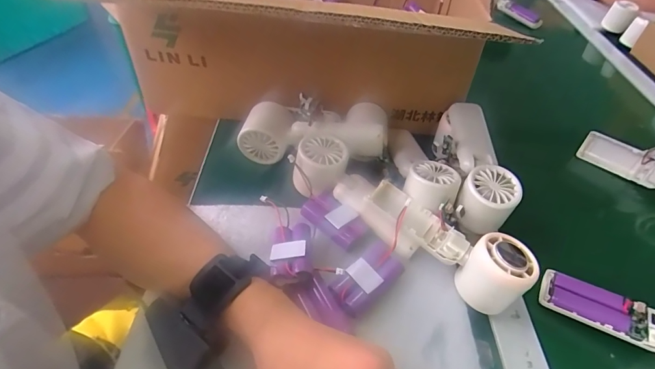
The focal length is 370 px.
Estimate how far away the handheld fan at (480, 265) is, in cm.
36.1
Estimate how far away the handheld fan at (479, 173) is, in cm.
42.5
